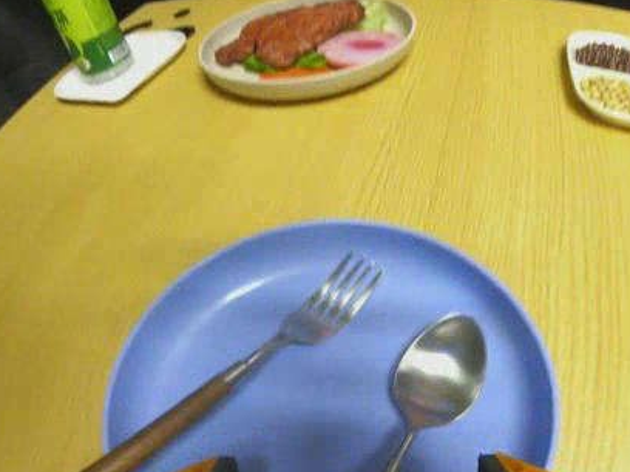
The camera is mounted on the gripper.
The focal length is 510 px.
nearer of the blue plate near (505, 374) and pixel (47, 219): The blue plate near (505, 374)
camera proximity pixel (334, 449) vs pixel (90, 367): Pixel (334, 449)
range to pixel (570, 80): 36.9 centimeters
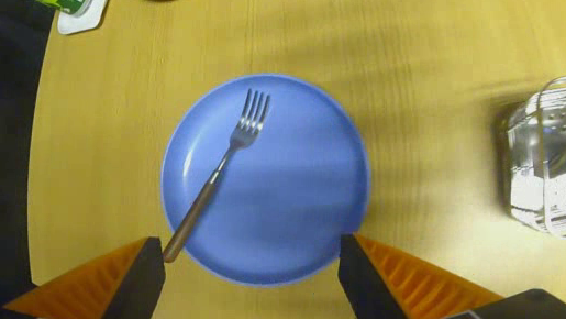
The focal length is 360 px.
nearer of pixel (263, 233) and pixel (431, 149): Pixel (431, 149)
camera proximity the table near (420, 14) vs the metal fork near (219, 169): The table
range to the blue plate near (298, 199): 32.2 centimeters
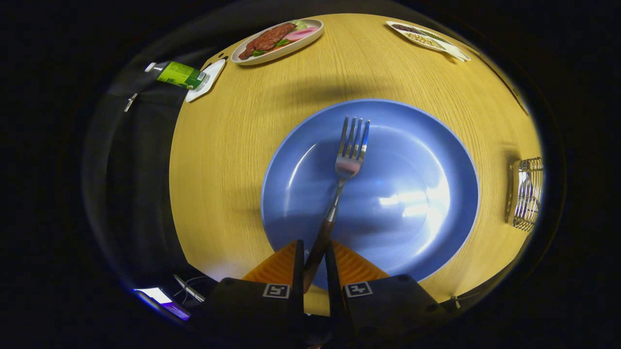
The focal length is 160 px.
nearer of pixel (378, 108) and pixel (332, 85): Pixel (378, 108)
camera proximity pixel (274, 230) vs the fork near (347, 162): The fork near (347, 162)
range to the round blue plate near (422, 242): 12.5 centimeters
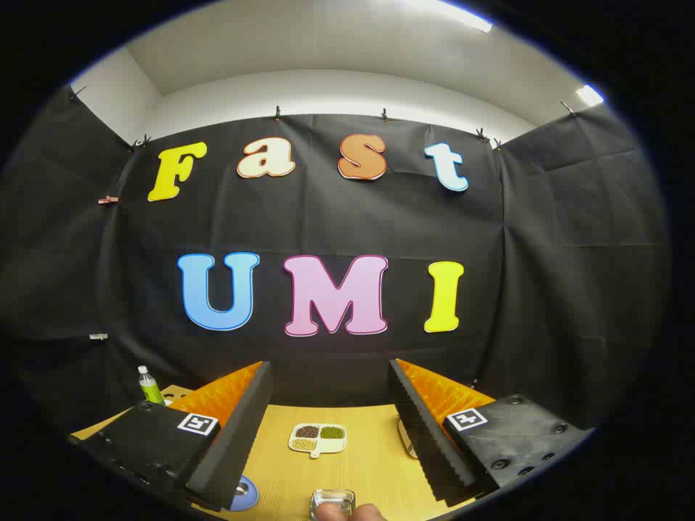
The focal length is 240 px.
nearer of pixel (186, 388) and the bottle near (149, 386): The bottle near (149, 386)
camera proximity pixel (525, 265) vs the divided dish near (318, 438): The divided dish near (318, 438)
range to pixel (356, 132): 80.9 centimeters
